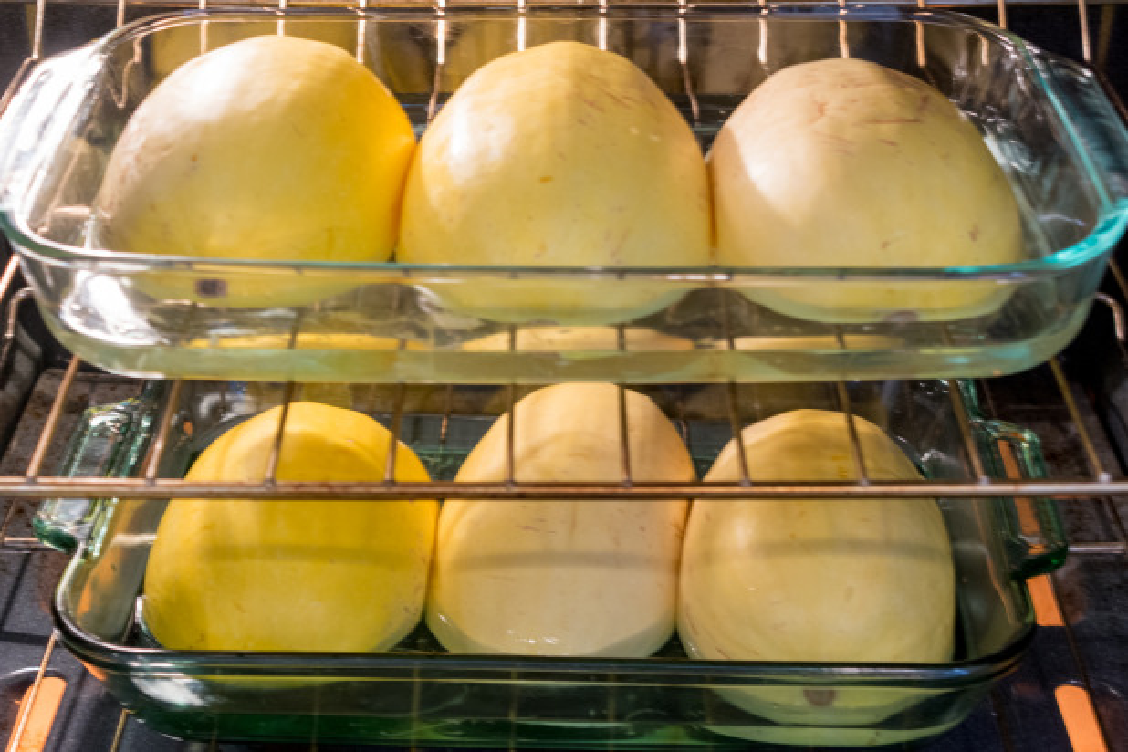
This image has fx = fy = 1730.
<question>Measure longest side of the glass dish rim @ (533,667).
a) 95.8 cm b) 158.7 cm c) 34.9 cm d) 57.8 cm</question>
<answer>c)</answer>
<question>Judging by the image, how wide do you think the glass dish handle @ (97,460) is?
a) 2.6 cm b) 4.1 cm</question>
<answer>a)</answer>
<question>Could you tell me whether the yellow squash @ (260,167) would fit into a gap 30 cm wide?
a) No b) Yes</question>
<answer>b)</answer>
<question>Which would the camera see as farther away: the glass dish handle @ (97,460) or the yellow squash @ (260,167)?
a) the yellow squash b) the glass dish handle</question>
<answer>b)</answer>
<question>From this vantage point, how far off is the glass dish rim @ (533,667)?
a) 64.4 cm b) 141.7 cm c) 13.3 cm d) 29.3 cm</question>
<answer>a)</answer>
